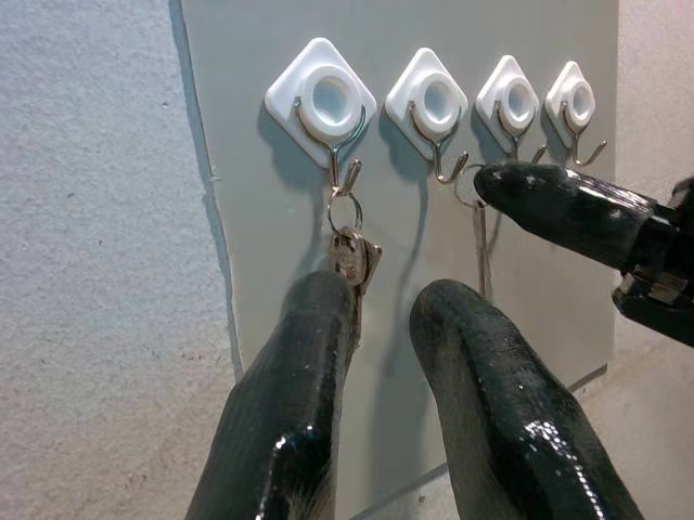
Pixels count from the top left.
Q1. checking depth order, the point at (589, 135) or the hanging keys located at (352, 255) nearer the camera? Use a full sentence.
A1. Of the point at (589, 135) and the hanging keys located at (352, 255), the shallower in depth is the hanging keys located at (352, 255).

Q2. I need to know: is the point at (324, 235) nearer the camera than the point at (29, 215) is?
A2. Nope

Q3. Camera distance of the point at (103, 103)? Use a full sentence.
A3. From the lens, the point at (103, 103) is about 5.7 in away.

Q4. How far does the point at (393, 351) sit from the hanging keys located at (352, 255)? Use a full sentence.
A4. The vector from the hanging keys located at (352, 255) to the point at (393, 351) has a length of 2.4 in.

